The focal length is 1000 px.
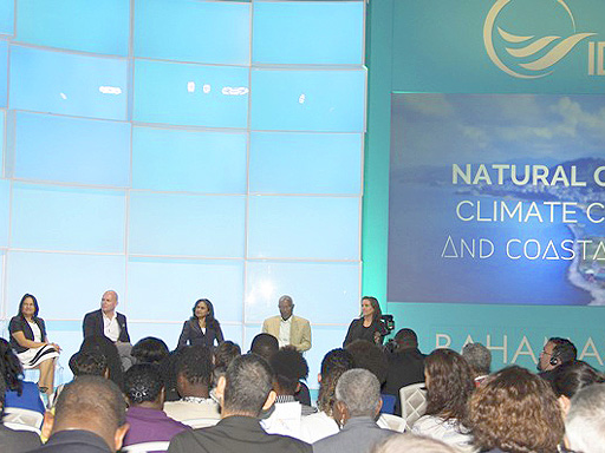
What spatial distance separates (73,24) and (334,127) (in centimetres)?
299

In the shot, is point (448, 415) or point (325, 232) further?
point (325, 232)

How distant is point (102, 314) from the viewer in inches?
378

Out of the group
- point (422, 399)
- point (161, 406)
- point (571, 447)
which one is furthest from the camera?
point (422, 399)

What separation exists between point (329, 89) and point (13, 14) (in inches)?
134

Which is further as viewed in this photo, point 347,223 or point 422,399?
point 347,223

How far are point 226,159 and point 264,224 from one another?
0.83 m

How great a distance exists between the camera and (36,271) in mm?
10447

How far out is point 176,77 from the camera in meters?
11.0

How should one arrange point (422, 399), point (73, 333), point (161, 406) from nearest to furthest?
point (161, 406) → point (422, 399) → point (73, 333)

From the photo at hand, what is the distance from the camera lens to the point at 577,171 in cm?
1122

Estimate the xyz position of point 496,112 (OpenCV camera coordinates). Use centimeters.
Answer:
(220, -129, 1128)

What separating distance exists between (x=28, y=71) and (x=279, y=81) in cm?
266

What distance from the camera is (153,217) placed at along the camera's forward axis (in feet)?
36.2

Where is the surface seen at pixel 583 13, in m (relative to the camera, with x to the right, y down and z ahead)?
(3.20, -2.43, 11.30)

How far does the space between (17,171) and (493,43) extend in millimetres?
5405

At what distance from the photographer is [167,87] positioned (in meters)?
11.0

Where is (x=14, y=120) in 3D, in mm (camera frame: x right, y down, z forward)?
(-2922, -1075, 10305)

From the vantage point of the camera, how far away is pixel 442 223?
11235 mm

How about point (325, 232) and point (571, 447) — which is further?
point (325, 232)

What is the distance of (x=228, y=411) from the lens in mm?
3513

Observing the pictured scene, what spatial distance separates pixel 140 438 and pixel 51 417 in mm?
1080

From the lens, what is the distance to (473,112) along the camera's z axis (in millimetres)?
11283
